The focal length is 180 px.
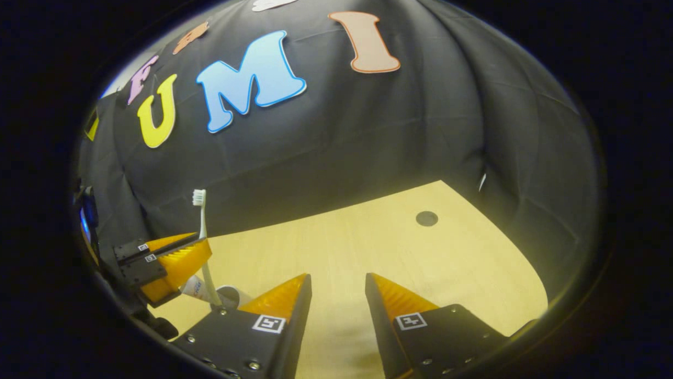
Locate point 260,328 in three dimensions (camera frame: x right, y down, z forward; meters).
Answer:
(-0.035, 0.072, 0.053)

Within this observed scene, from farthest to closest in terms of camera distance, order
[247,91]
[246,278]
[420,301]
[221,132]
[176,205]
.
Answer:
[176,205] → [221,132] → [247,91] → [246,278] → [420,301]

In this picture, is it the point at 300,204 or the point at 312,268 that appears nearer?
the point at 312,268

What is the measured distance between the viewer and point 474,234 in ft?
1.02

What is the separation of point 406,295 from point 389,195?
1.586ft

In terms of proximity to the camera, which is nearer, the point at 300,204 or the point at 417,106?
the point at 417,106

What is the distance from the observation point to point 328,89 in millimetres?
399

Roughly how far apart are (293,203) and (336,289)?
1.122 ft

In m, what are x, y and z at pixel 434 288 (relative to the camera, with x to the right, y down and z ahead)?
(0.177, 0.189, 0.238)

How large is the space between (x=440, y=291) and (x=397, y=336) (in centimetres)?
26.6

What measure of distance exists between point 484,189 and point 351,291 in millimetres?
682

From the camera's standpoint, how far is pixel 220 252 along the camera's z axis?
443 mm

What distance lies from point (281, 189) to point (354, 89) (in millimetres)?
388

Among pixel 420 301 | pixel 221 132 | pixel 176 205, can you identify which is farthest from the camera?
pixel 176 205

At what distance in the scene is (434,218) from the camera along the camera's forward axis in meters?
0.40

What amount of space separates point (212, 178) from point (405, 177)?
64.2cm

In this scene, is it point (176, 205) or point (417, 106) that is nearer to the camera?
point (417, 106)

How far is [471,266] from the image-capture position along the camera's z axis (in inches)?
9.76

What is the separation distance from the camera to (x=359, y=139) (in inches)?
18.64

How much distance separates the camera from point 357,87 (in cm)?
40.1

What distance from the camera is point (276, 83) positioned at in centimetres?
38.6

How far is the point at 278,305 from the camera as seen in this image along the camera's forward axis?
3.29 inches

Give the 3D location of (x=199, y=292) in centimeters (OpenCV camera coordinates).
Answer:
(-21.0, 16.9, 16.8)
